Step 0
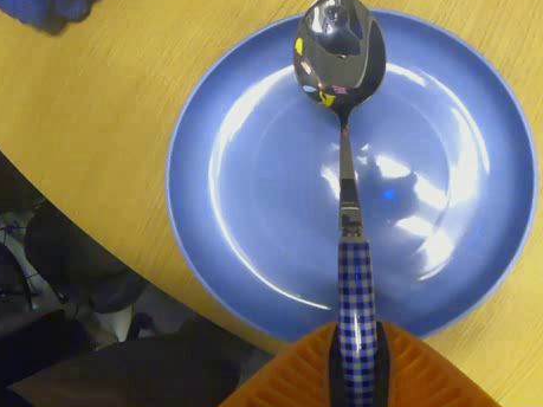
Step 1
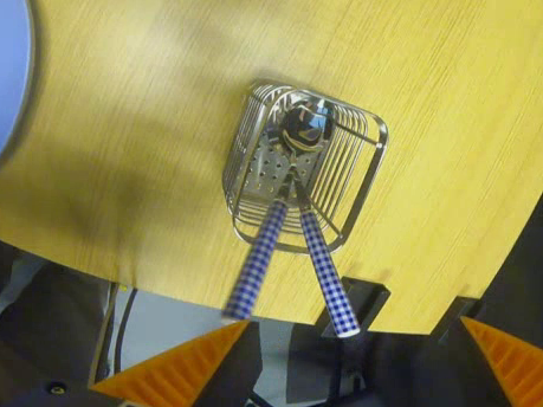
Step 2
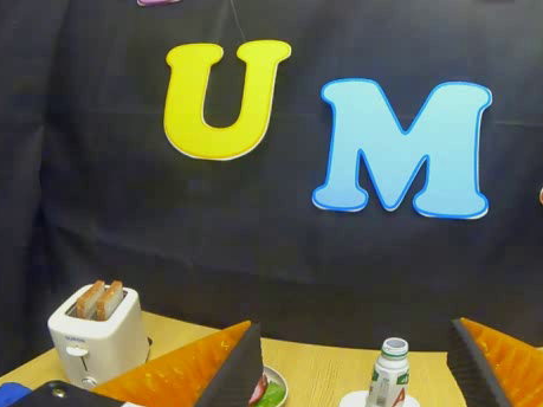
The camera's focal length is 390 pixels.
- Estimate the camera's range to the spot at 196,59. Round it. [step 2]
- About 84 centimeters
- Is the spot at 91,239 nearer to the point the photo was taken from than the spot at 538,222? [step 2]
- No
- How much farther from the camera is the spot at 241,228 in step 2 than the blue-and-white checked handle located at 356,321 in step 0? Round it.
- 73 centimeters
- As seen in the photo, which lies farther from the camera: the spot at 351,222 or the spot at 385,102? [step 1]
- The spot at 385,102
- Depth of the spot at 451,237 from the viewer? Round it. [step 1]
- About 40 centimeters
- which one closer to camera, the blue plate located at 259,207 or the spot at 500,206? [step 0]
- The spot at 500,206
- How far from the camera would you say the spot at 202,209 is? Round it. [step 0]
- About 23 centimeters
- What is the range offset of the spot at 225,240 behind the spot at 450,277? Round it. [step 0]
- About 3 centimeters
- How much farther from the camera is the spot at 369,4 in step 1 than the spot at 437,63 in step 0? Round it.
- 8 centimeters
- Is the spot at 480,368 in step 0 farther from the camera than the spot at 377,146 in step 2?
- No
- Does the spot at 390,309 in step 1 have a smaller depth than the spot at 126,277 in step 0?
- Yes
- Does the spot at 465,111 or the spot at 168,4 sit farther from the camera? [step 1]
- The spot at 465,111
